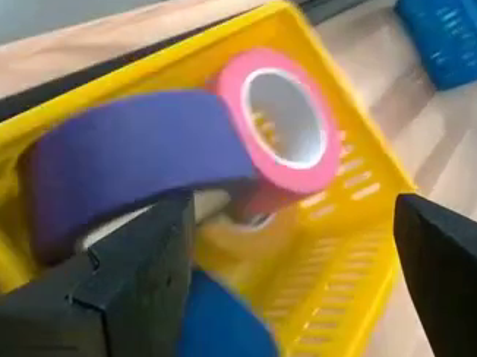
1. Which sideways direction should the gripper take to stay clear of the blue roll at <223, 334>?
right
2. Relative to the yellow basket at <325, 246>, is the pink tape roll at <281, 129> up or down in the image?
up
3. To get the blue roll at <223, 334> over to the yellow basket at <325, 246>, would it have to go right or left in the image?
right
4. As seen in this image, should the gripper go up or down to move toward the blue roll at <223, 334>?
down
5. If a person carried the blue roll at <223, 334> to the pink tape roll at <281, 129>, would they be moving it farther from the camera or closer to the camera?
farther
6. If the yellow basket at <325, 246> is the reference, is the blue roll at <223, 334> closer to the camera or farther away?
closer
